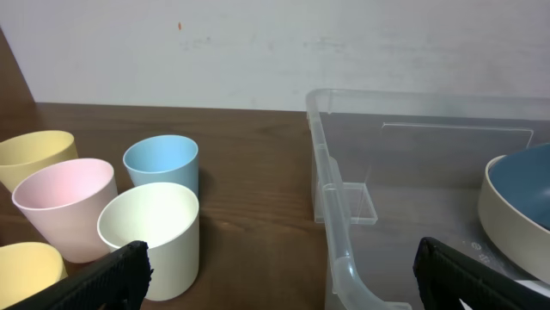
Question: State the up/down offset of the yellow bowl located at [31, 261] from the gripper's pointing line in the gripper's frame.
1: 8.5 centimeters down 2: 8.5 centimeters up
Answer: 1

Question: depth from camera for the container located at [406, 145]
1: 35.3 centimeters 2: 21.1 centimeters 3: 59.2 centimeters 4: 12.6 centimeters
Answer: 1

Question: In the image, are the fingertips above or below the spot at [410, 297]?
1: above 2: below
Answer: 1

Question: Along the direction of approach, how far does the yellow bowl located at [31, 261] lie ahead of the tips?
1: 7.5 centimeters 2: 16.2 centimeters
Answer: 1

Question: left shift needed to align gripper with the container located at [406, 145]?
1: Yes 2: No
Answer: 2

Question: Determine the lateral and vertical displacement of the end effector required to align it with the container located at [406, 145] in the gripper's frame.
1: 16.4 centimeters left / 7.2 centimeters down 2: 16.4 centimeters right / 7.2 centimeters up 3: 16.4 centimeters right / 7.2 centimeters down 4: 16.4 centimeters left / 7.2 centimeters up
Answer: 3

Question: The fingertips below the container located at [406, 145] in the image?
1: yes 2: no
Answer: 1

